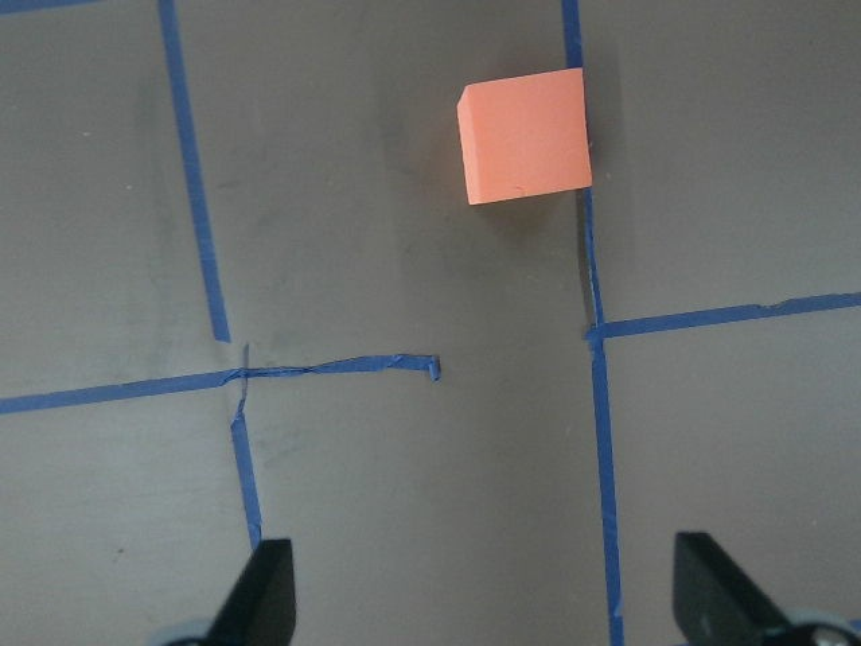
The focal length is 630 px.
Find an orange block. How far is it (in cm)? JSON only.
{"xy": [525, 144], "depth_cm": 32.8}
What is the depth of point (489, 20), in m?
0.373
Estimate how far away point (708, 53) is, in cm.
37.9
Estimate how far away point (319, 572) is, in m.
0.428
